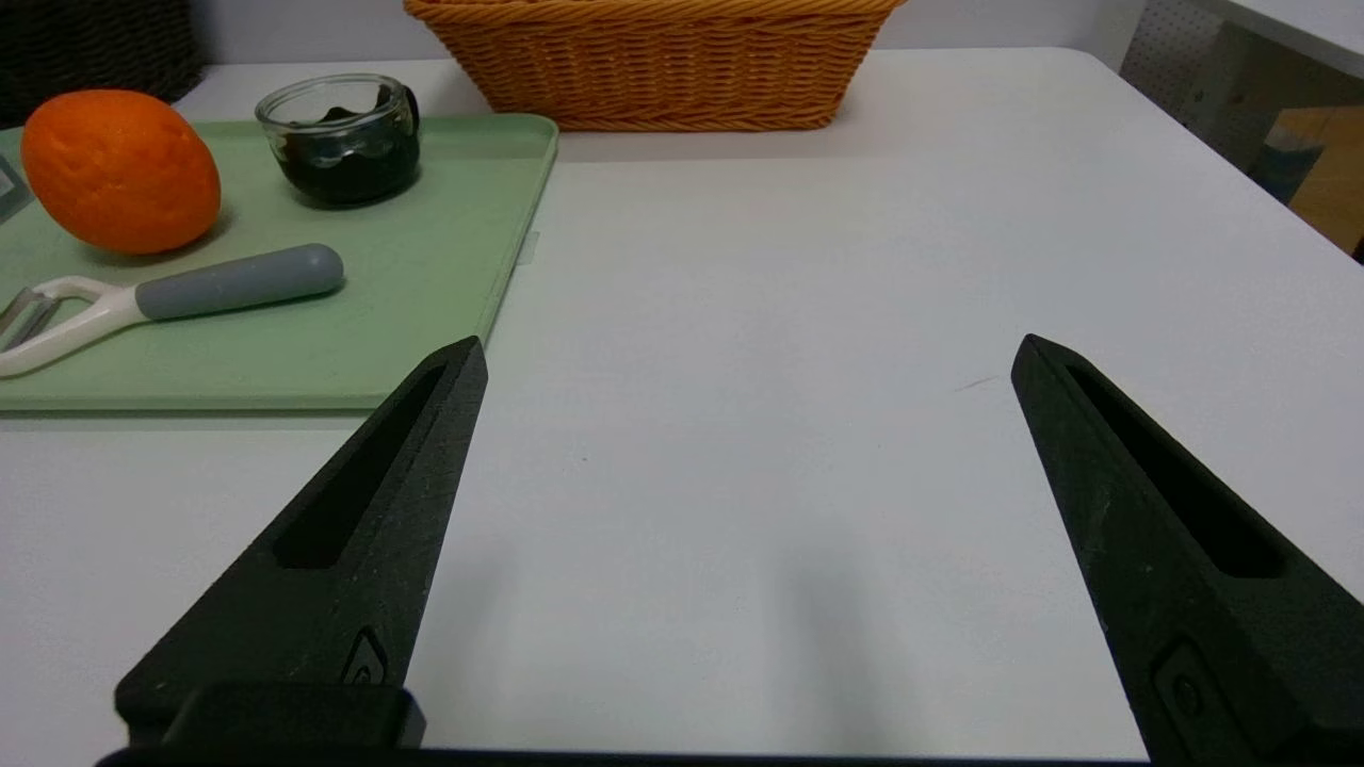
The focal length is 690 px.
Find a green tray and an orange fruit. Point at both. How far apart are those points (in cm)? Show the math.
Green tray: pixel (320, 355), depth ~ 29.1 cm
Orange fruit: pixel (120, 168), depth ~ 31.1 cm
Offset across the image ~ 13.3 cm
Depth offset = 31.1 - 29.1 = 2.0 cm
Distance = sqrt(offset across the image**2 + depth offset**2) = sqrt(13.3**2 + 2.0**2) = 13.4 cm
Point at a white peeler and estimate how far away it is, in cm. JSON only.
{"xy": [295, 273], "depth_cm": 30.7}
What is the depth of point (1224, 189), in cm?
37.6
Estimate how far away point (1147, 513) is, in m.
0.081
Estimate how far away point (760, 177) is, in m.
0.403
